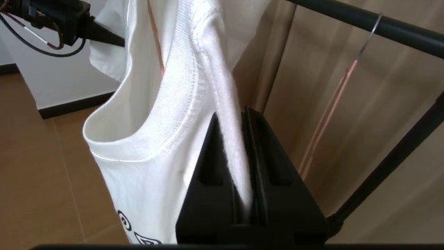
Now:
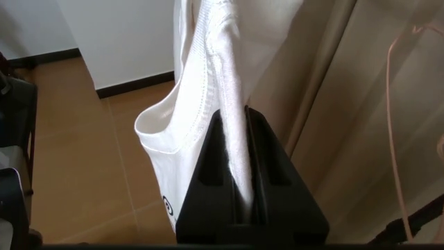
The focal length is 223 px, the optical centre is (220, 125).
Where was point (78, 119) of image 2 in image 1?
[15, 143]
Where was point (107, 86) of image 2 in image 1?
[52, 105]
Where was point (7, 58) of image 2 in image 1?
out of view
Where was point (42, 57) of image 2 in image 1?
out of view
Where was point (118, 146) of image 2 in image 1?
[67, 170]
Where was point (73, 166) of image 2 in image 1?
[9, 197]
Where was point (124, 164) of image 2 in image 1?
[73, 189]
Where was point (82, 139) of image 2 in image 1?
[21, 165]
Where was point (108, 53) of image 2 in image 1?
[53, 70]
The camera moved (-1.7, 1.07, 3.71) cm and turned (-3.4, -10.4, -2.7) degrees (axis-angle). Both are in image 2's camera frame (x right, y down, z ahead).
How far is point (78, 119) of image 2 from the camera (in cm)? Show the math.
Same point in image 1: (15, 143)
Lens distortion: small
Without the rotation = (15, 143) rotated by (3.4, 10.4, 2.7) degrees = (80, 121)
Disparity in x = 80 - 78 = 2 px, too small to triangulate
Depth: about 168.0 cm
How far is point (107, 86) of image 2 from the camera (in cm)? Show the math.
Same point in image 1: (52, 105)
Lens distortion: small
Without the rotation = (52, 105) rotated by (3.4, 10.4, 2.7) degrees = (109, 88)
Disparity in x = 109 - 107 = 2 px, too small to triangulate
Depth: about 186.2 cm
